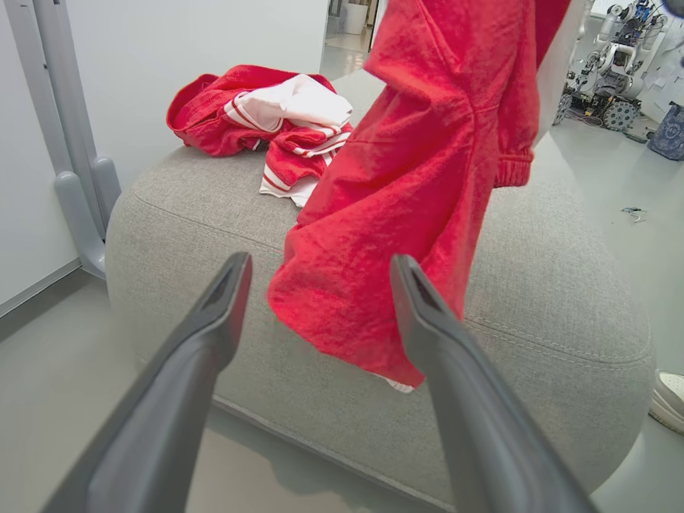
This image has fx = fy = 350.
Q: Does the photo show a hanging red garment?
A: Yes
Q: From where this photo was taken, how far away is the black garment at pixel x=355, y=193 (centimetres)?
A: I can't tell, because I don't see any black garment.
